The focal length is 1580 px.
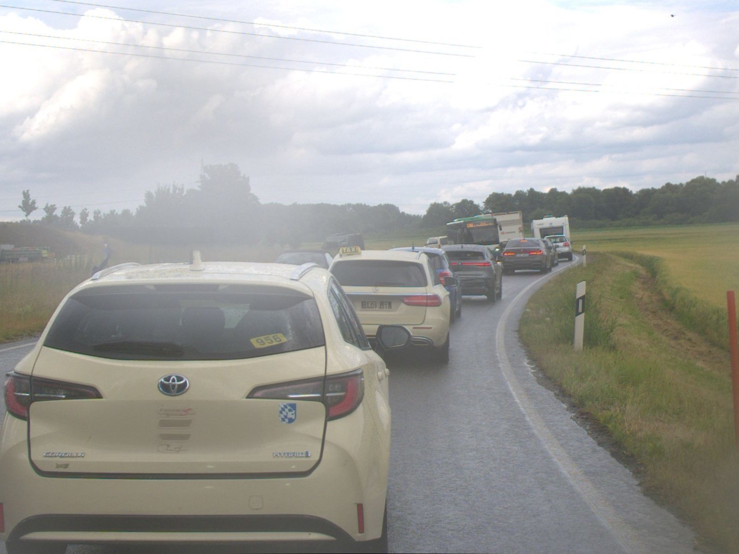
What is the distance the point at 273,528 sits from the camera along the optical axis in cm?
627

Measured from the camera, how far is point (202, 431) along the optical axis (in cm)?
630

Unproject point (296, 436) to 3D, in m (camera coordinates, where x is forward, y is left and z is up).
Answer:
(6.33, 0.29, -0.63)

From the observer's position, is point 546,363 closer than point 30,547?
No

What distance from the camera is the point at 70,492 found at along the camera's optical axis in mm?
6498

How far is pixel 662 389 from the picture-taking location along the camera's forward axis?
51.1ft

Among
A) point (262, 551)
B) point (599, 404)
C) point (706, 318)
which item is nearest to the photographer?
point (262, 551)

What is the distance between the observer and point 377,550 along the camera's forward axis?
21.1ft

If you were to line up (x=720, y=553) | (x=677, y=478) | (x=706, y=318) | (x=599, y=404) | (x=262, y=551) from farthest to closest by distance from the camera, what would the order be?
(x=706, y=318) → (x=599, y=404) → (x=677, y=478) → (x=720, y=553) → (x=262, y=551)

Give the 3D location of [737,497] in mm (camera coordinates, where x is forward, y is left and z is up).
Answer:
(9328, -2164, -1288)

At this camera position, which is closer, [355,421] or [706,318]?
[355,421]

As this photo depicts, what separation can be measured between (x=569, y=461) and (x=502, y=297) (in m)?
29.2

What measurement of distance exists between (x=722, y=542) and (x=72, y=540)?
3451mm

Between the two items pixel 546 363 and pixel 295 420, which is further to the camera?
pixel 546 363

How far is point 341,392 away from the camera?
634 centimetres

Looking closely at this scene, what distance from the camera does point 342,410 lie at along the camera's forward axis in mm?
6431

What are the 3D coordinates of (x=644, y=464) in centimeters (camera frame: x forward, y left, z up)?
(1116, -193, -131)

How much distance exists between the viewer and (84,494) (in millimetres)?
6374

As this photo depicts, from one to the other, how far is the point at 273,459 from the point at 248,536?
320 mm

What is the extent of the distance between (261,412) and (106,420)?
2.03ft

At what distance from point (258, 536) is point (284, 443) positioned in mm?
379

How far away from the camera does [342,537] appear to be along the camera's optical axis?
20.8 feet

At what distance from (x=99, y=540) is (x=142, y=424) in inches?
21.8
